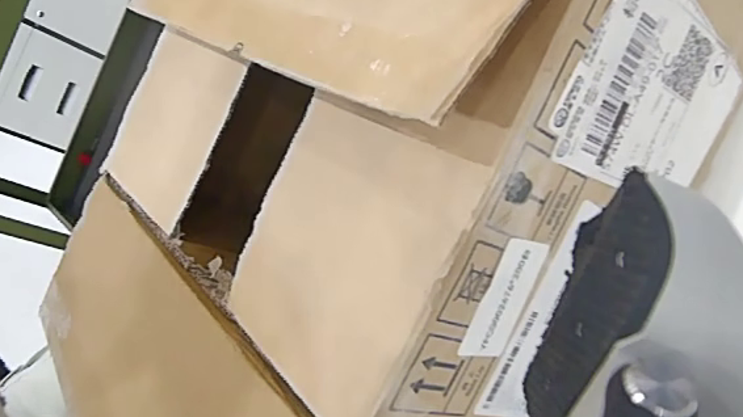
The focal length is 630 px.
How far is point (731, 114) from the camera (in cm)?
30.2
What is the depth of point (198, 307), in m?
0.32
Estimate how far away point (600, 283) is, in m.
0.08
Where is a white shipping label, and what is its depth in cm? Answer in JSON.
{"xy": [504, 394], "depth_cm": 27.0}
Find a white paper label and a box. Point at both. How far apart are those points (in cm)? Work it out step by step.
White paper label: pixel (650, 96), depth: about 25.4 cm
Box: pixel (404, 72), depth: about 24.3 cm
Offset across the image: about 10.5 cm
Depth offset = 25.4 - 24.3 = 1.1 cm
Distance = sqrt(offset across the image^2 + depth offset^2) = sqrt(10.5^2 + 1.1^2) = 10.6 cm
